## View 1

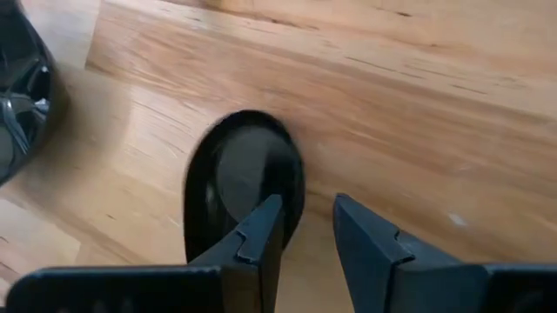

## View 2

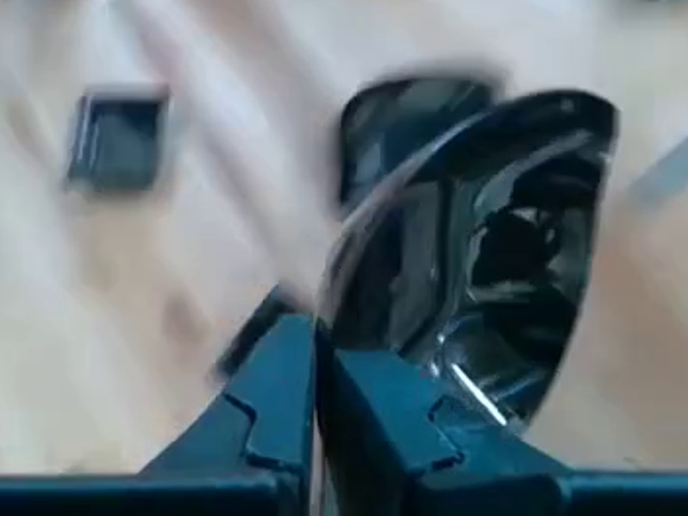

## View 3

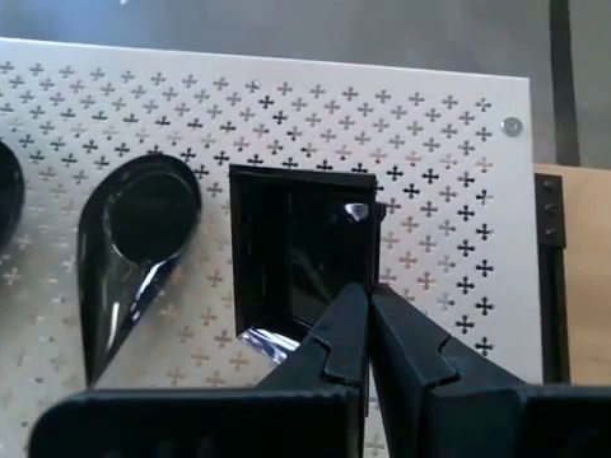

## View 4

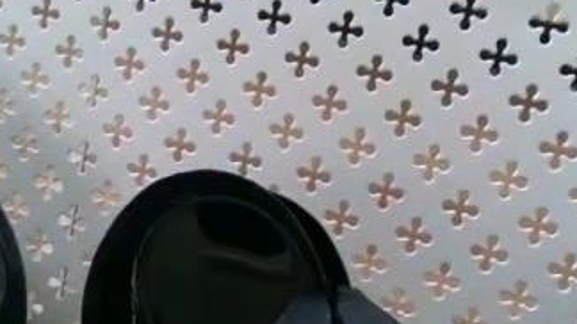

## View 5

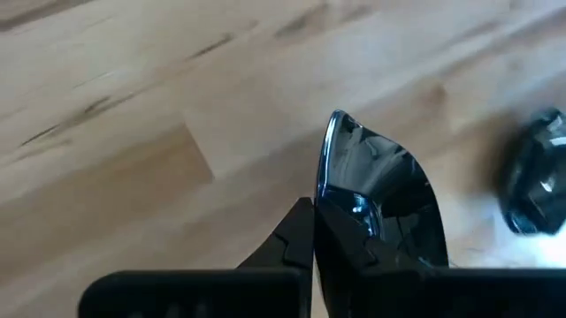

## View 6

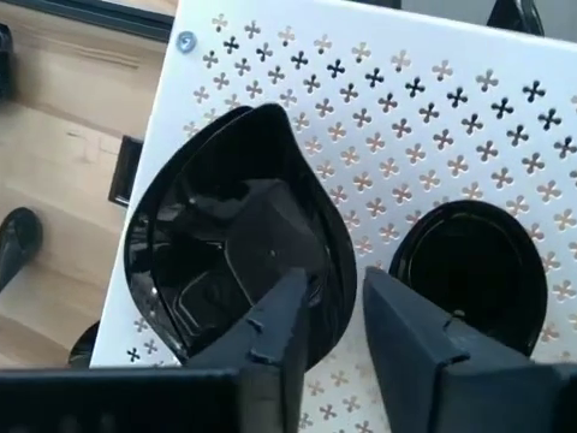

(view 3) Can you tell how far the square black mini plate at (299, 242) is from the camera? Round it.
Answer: 0.13 m.
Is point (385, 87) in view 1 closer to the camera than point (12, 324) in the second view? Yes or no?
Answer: Yes.
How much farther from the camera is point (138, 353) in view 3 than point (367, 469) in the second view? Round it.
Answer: 0.10 m.
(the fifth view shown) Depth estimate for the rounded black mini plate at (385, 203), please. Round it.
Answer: 0.13 m.
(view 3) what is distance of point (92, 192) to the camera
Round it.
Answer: 0.18 m.
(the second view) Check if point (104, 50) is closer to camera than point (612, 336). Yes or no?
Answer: No.
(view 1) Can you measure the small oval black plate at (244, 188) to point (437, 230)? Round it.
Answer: 0.08 m.
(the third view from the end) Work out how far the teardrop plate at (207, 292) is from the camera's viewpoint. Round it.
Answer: 0.12 m.
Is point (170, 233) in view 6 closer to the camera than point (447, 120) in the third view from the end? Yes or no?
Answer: No.
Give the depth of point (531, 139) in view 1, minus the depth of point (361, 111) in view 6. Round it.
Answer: -0.06 m.
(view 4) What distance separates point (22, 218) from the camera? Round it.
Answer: 0.14 m.
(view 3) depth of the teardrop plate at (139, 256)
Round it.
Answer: 0.17 m.
